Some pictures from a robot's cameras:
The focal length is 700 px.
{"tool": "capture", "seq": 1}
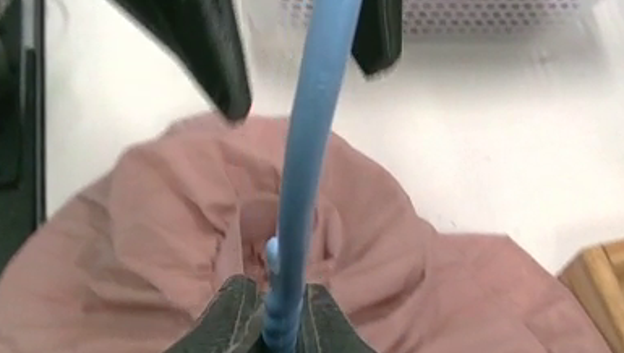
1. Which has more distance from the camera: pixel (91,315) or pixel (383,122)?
pixel (383,122)
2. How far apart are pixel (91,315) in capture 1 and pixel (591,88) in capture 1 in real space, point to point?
45.3 cm
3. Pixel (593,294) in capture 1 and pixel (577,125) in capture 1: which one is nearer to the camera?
pixel (593,294) in capture 1
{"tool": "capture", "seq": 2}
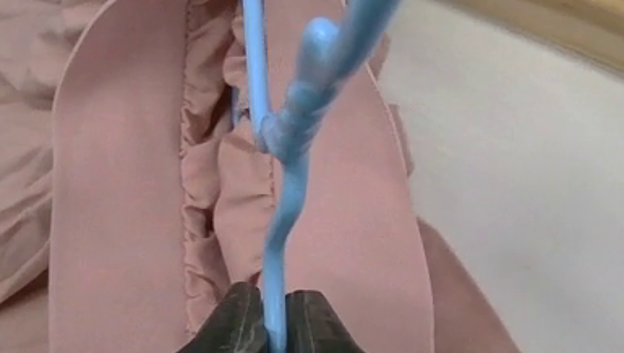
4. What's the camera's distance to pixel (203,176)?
23.1 cm
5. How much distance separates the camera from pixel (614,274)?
34.4 cm
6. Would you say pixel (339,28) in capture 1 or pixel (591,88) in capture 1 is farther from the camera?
pixel (591,88) in capture 1
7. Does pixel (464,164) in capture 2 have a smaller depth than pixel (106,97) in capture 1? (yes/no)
yes
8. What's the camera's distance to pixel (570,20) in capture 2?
35.1 cm
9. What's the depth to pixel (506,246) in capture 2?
35.0 cm
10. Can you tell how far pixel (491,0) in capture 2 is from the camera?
36.7 cm
